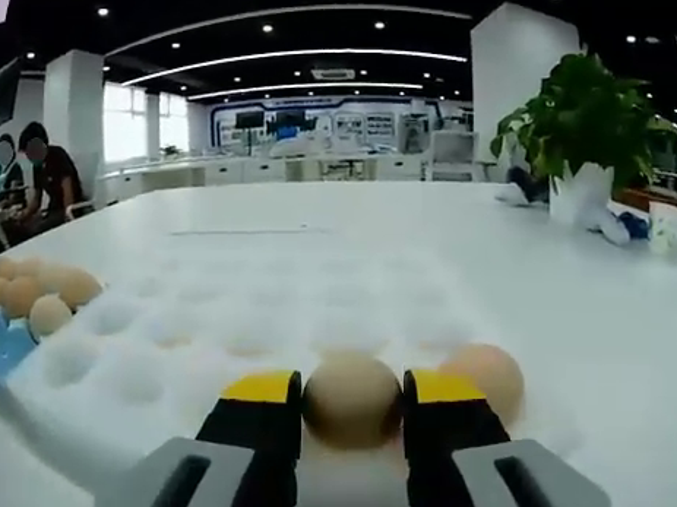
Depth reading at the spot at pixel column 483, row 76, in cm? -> 306.4cm
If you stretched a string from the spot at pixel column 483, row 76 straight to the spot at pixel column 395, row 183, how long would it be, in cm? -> 327.6cm
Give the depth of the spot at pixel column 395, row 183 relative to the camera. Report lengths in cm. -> 97.3cm
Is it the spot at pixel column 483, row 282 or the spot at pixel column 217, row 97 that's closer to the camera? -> the spot at pixel column 483, row 282
